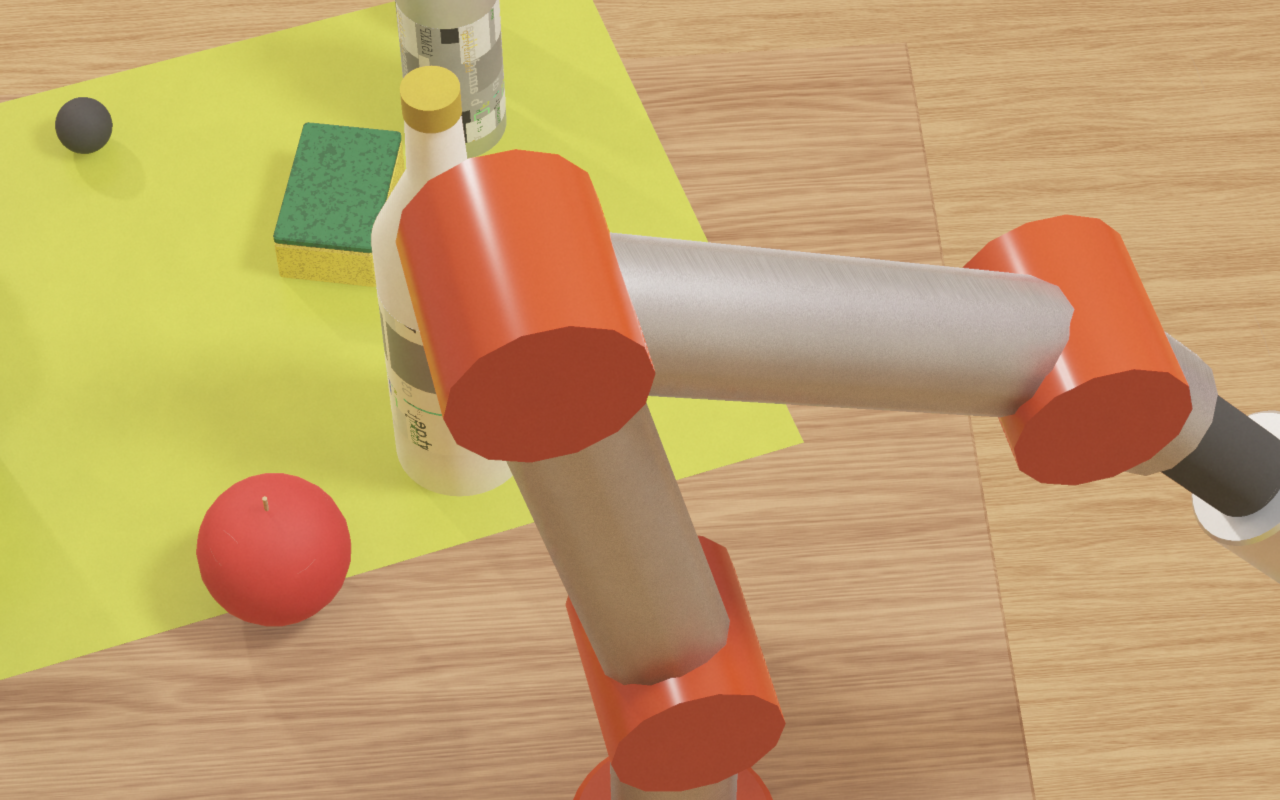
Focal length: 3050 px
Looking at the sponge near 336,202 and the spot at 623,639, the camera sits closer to the spot at 623,639.
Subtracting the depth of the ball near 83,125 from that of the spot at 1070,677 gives 0.85 m.
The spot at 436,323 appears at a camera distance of 1.17 m.
